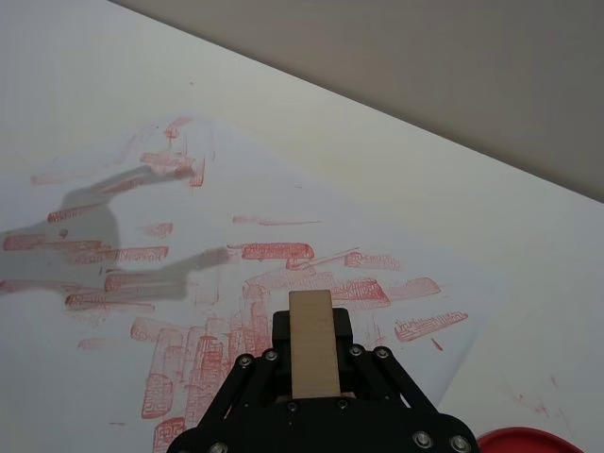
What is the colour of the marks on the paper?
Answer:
The marks on the paper are red.
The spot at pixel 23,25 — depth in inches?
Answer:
17.8
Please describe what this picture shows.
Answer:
A black robotic gripper holds a wooden block above a sheet of white paper covered with red marks on a white table, with a shadow falling across the paper and part of a round red object visible at the lower edge.
